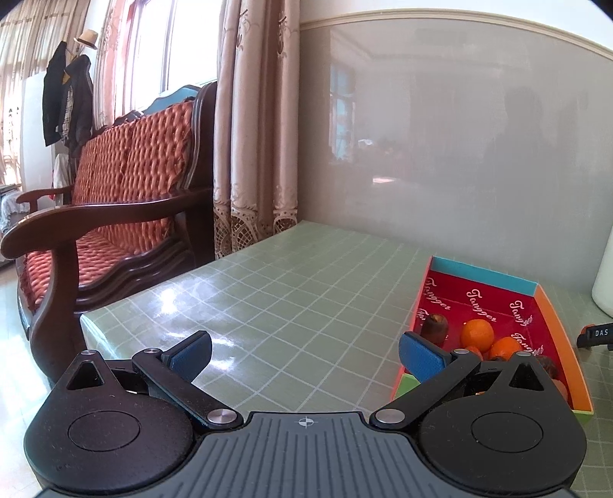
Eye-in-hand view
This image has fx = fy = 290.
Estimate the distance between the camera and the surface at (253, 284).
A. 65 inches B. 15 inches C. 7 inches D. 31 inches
B. 15 inches

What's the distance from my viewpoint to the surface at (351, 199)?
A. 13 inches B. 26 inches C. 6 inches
B. 26 inches

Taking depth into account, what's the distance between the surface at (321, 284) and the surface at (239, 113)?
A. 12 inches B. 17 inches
B. 17 inches

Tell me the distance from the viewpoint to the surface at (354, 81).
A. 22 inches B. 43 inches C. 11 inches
A. 22 inches

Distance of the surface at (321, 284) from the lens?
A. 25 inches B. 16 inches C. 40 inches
B. 16 inches

